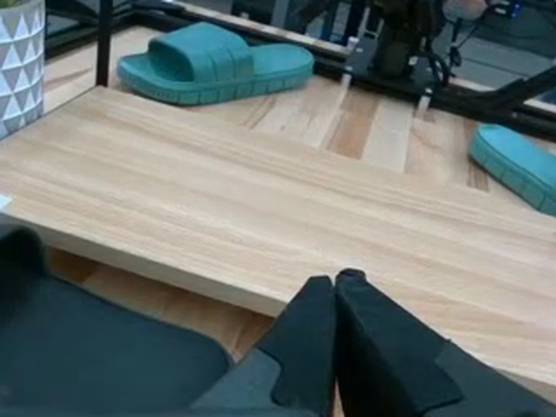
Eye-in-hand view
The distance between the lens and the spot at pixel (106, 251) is 0.30 m.
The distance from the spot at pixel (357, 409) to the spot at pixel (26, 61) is 0.36 m.
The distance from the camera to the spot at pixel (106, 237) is 0.30 m.
